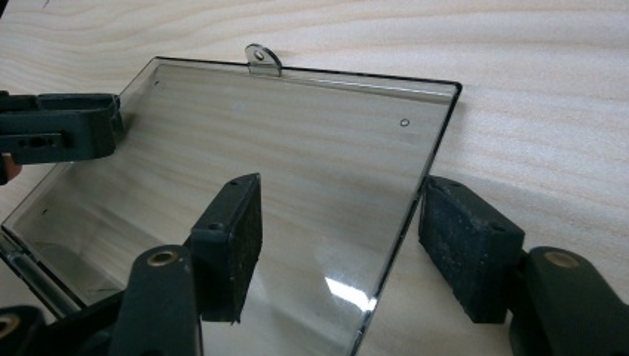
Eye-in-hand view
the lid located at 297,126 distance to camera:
14.3 cm
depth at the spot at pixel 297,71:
15.0 cm
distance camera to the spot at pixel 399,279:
10.9 cm
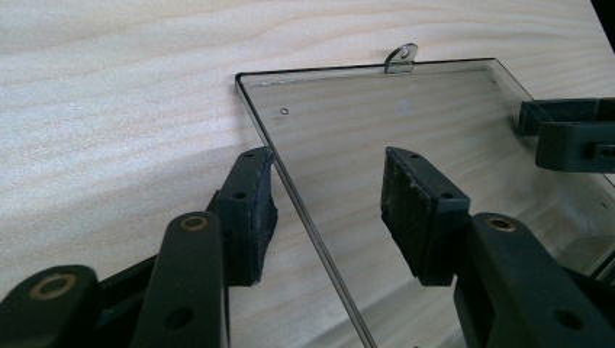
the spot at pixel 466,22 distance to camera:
21.6 cm
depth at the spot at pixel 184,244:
6.3 cm
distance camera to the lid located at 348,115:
14.4 cm
